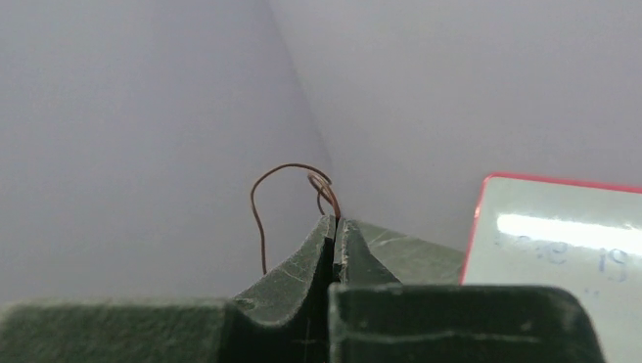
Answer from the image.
Given the surface at 269,99 and the surface at 11,75, return the one closer to the camera. the surface at 11,75
Give me the range from the camera to the surface at 84,261. No need to be exact. Write numbers in words. seventy-three centimetres
farther from camera: the surface at 573,39 or the surface at 407,135? the surface at 407,135
Are the camera and the surface at 322,22 separated by more than 100 centimetres? Write 1 for yes and 0 for no. 0
